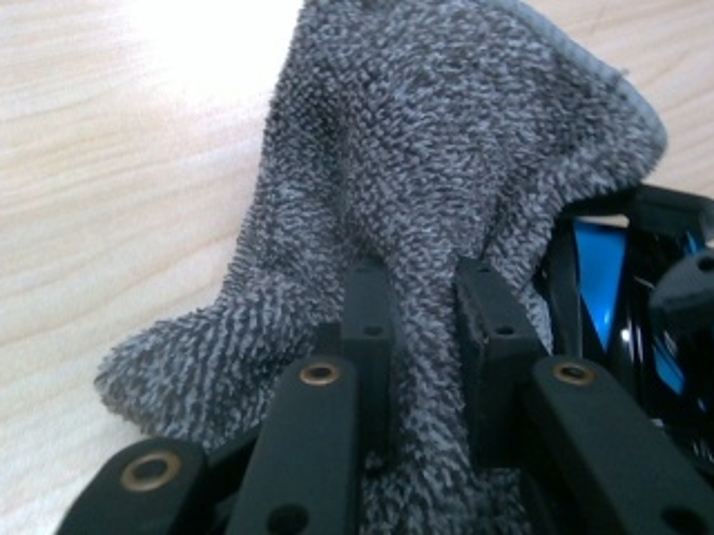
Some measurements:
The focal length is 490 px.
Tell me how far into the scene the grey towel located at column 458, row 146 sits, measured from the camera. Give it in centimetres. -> about 9 centimetres
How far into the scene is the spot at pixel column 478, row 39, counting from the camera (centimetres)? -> about 9 centimetres
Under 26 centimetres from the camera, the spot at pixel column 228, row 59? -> yes
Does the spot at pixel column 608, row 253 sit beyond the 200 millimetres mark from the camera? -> no
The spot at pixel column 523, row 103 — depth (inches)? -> about 4 inches
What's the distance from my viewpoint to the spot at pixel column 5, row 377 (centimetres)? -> about 11 centimetres
